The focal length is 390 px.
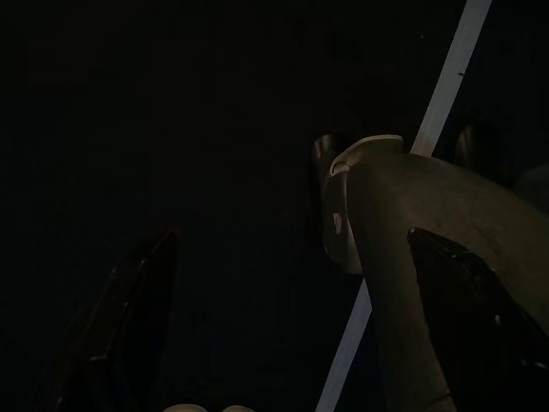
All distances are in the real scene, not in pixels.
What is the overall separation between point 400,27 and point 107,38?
0.428 m

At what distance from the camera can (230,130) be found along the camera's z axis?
59.8 centimetres

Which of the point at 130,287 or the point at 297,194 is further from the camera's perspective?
the point at 297,194

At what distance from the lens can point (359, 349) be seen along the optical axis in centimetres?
69.5

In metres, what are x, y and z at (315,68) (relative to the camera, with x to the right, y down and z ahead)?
(0.061, -0.203, 0.574)

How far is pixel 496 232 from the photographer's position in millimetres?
124

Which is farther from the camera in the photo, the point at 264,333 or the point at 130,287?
the point at 264,333

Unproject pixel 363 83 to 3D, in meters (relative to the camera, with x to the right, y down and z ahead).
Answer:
(0.133, -0.183, 0.576)

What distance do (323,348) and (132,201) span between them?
15.86 inches

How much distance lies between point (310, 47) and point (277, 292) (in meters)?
0.389

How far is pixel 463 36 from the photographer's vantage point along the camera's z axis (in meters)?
0.559

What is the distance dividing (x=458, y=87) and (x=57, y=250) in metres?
0.679

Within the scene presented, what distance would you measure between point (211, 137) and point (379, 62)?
274mm

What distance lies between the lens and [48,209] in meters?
0.617

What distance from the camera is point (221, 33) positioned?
0.567m

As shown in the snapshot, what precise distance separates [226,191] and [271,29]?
0.251 metres

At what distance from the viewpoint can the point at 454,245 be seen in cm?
9.3

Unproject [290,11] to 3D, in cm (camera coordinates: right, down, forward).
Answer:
(2.4, -28.0, 55.7)

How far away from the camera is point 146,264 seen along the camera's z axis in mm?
83

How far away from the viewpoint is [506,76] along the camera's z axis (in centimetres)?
56.4
